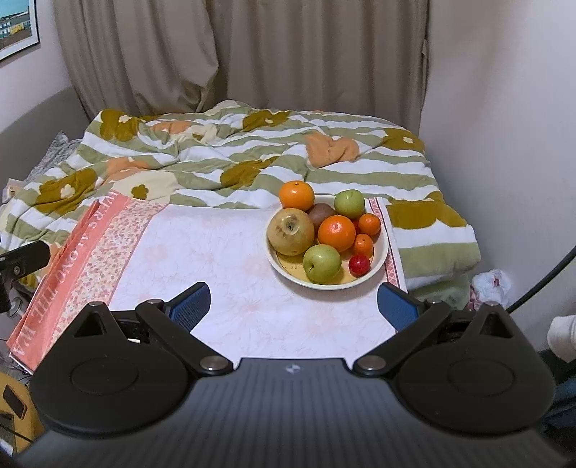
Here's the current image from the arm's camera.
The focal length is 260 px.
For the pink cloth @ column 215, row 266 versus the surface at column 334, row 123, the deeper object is the surface at column 334, row 123.
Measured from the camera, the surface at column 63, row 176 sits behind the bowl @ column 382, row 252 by 48 cm.
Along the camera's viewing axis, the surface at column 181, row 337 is 7 cm out.
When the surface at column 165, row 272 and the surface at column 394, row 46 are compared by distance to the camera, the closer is the surface at column 165, row 272.
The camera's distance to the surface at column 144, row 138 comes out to 104 cm.
